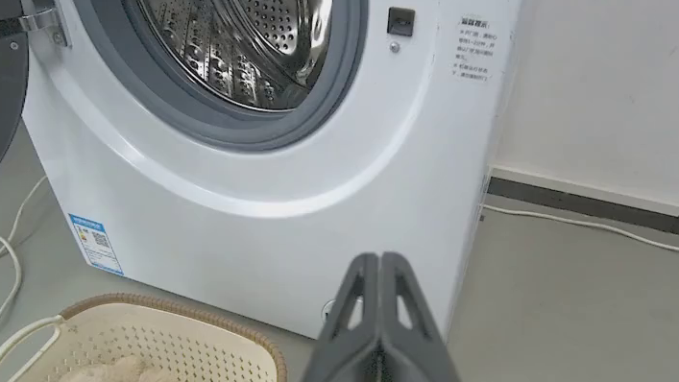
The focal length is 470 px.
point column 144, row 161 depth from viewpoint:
24.6 inches
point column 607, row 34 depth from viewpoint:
31.8 inches
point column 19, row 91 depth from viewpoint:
22.0 inches
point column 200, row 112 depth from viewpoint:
22.9 inches
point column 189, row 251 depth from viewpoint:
26.5 inches
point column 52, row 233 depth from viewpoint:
36.7 inches
